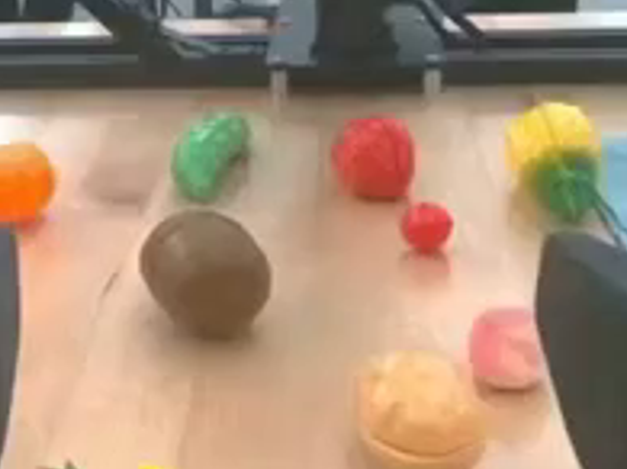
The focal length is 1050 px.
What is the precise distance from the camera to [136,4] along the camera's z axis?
0.747 metres

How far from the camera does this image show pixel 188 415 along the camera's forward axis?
412 mm

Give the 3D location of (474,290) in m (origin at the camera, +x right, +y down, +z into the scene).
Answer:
(0.072, 0.024, 0.500)

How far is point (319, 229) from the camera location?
0.555m

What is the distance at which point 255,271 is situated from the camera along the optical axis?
45.0 cm

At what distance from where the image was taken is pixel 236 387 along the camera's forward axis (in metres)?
0.430

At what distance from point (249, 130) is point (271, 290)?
0.572 ft

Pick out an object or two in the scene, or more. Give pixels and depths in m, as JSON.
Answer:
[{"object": "produce", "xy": [200, 277], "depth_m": 0.442}]

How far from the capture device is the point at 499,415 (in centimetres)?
41.6

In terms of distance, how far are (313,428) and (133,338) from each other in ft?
0.328

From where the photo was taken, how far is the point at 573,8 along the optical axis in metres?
2.690

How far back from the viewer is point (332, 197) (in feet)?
1.942

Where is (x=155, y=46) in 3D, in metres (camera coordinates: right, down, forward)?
(-0.117, -0.139, 0.755)

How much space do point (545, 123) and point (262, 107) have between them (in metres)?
0.220

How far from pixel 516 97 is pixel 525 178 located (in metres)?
0.176
